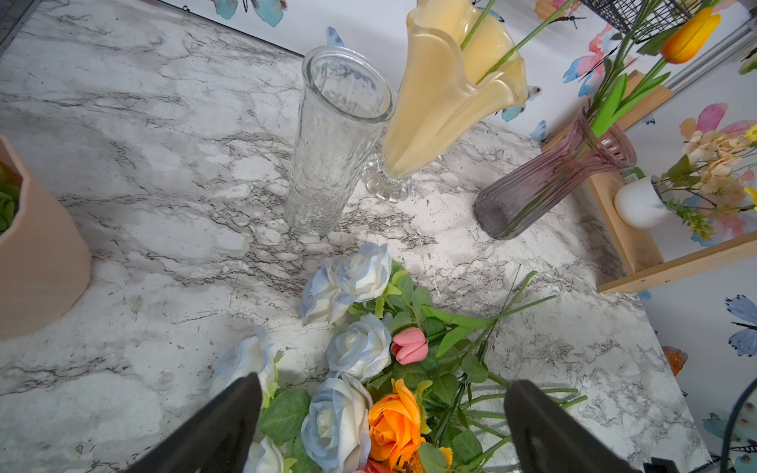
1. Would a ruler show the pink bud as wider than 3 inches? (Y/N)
N
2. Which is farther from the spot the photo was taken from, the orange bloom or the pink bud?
The pink bud
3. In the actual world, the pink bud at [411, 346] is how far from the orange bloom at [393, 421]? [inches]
Approximately 2.7 inches
